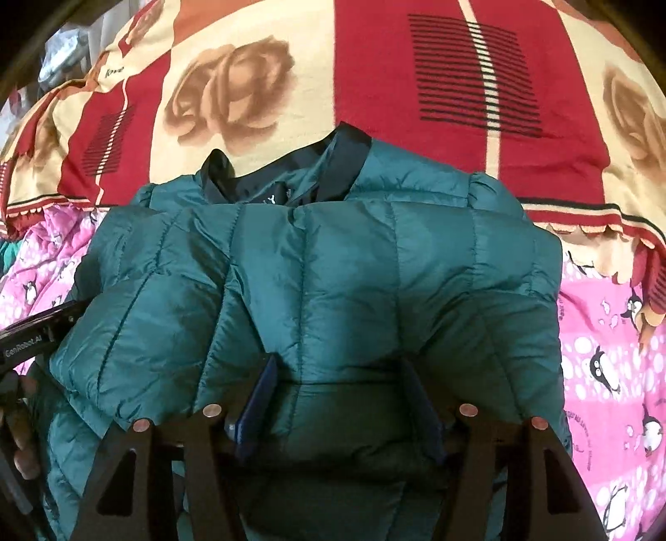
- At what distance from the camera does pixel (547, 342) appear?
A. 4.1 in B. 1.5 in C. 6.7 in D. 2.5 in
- A
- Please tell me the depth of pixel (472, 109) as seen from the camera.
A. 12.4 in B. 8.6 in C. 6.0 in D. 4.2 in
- C
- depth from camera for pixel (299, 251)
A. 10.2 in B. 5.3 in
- B
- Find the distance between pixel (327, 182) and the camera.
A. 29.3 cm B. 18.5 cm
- B
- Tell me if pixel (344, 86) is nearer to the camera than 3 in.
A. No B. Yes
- A
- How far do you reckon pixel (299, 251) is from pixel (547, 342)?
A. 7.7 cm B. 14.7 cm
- B
